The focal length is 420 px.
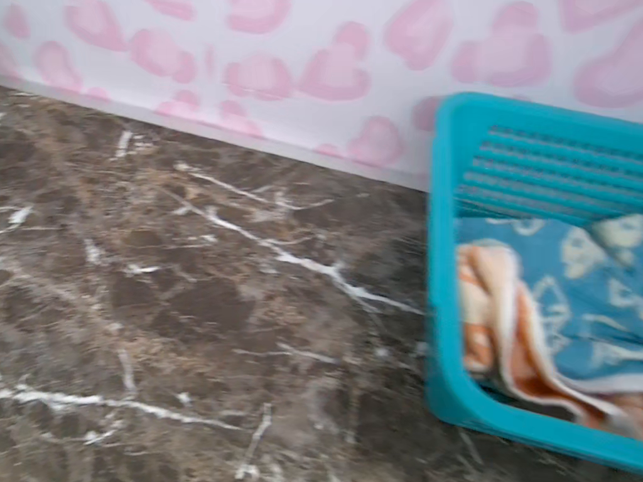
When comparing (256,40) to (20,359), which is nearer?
(20,359)

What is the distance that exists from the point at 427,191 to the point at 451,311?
0.231 meters

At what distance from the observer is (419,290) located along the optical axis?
1.326 feet

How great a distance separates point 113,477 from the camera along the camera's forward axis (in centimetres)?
25.8

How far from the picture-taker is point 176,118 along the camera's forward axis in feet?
1.547

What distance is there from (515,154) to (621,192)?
0.097 meters

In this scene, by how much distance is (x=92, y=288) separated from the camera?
1.087 feet

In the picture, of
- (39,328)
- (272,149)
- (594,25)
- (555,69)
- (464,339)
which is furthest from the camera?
(272,149)

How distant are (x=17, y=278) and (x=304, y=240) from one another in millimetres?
261

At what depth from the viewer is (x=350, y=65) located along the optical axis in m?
0.433

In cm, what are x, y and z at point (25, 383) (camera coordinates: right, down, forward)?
(-22.4, 10.1, 27.5)

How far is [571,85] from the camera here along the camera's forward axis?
0.429m

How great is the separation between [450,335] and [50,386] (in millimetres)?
280

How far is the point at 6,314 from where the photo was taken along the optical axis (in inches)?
11.79

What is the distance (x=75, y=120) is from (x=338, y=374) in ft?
1.237

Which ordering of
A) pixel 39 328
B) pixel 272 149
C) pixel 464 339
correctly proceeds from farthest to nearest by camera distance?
pixel 272 149 → pixel 39 328 → pixel 464 339

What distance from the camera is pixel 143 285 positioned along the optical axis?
1.128ft

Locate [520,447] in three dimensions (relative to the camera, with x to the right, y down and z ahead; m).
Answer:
(0.143, 0.146, 0.343)

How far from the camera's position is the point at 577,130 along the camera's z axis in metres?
0.403

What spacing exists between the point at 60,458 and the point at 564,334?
1.253 ft

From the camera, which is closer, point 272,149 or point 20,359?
point 20,359

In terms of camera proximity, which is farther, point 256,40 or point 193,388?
point 256,40

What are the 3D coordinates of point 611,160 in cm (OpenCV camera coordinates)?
(23.0, -5.8, 41.8)
